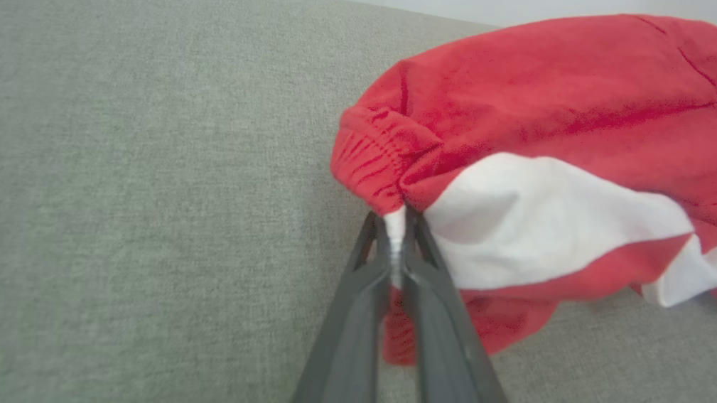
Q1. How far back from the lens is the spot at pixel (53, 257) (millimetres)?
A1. 118

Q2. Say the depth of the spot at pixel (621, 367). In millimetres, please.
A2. 138

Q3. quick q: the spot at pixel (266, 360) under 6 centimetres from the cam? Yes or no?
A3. no

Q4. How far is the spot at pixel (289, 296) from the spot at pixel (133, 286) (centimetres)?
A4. 5

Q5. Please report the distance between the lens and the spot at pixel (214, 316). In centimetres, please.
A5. 12

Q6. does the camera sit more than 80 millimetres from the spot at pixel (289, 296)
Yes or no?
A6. yes

